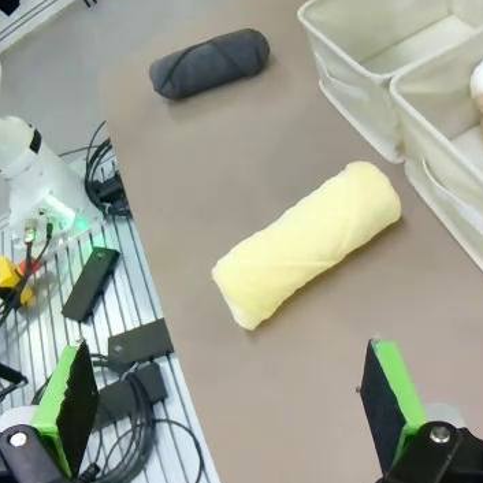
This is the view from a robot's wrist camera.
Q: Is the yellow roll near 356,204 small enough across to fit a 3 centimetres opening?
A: No
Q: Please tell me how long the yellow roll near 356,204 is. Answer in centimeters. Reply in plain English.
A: Somewhere around 21.8 centimetres.
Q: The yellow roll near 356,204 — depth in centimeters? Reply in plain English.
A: The camera is 51.3 centimetres from the yellow roll near 356,204.
